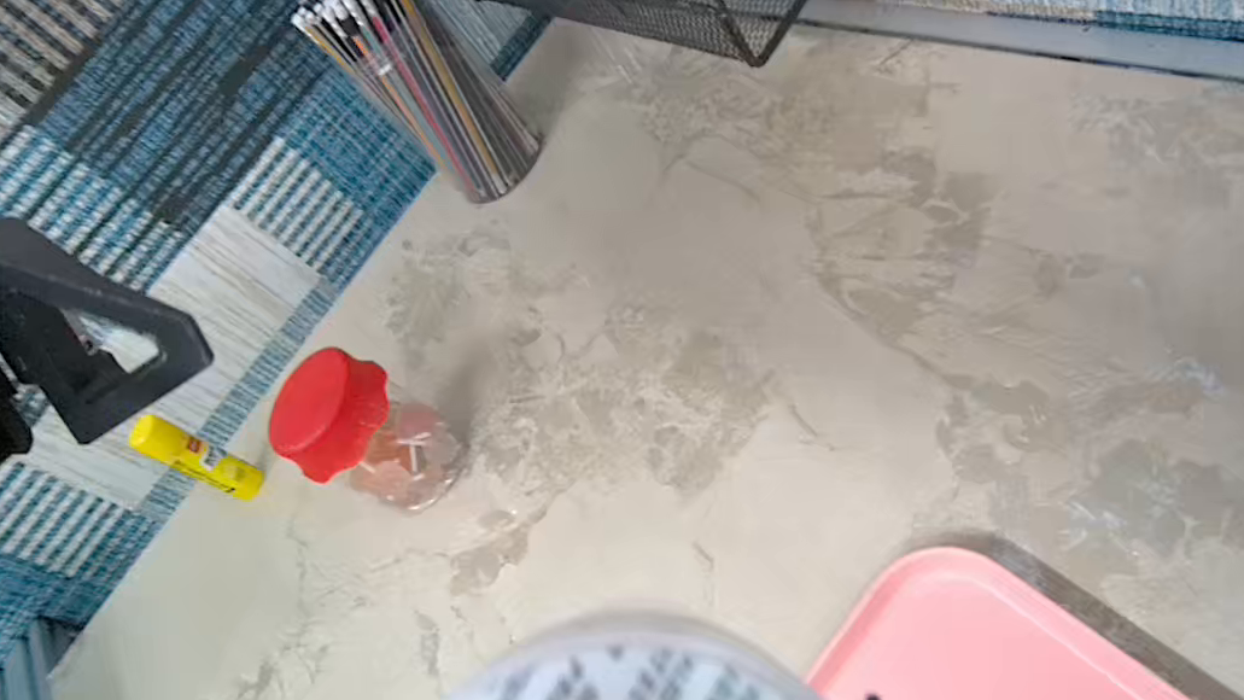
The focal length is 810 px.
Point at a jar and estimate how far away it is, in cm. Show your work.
Position in the image: (349, 429)
Opposite edges: (278, 396), (458, 466)
Apparent size = √((458 − 278)² + (466 − 396)²) = 193 px
True size ≈ 11.6 cm
Distance = focal length × true size / apparent size = 810 × 11.6 / 193 = 48.7 cm
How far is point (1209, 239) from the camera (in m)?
0.36
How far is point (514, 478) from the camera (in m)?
0.50
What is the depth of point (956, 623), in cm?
33.4
